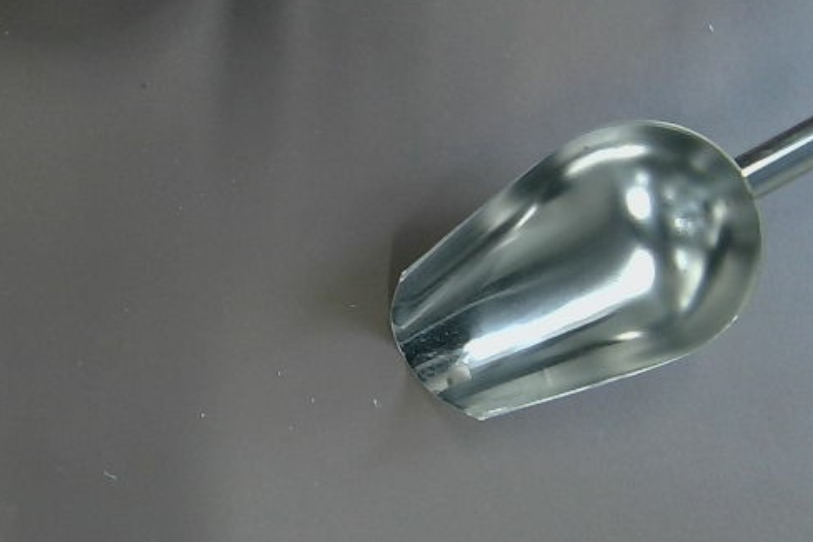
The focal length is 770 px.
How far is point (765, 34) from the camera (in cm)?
34.6
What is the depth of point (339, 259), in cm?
33.7
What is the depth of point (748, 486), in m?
0.344
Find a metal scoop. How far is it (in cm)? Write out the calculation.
Pixel: (572, 271)
Opposite edges: (592, 133), (668, 362)
Apparent span = sqrt((668 - 592)^2 + (362 - 133)^2) = 241 px
Actual span: about 10.0 cm
Depth = focal length * actual span / apparent span = 770 * 10.0 / 241 = 32.0 cm
